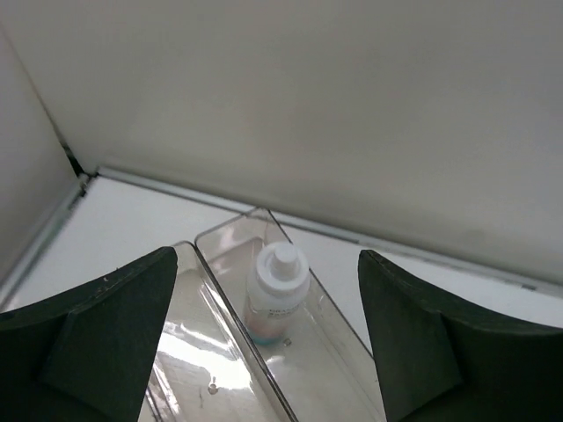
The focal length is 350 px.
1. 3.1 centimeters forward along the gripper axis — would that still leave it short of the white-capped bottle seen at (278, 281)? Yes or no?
no
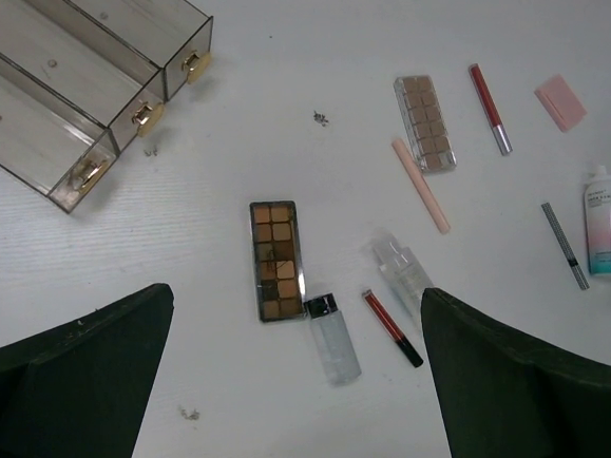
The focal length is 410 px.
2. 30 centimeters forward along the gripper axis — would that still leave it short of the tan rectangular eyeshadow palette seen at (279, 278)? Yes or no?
no
